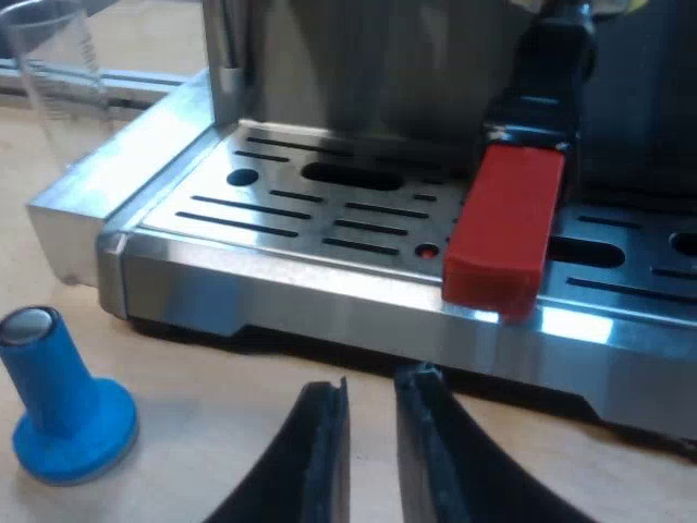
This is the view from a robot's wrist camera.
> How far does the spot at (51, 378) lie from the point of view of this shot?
255 mm
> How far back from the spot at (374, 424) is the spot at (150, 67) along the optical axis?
335 mm
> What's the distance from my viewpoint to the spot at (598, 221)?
310 mm
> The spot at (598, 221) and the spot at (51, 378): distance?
243 mm
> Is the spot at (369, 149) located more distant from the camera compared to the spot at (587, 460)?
Yep
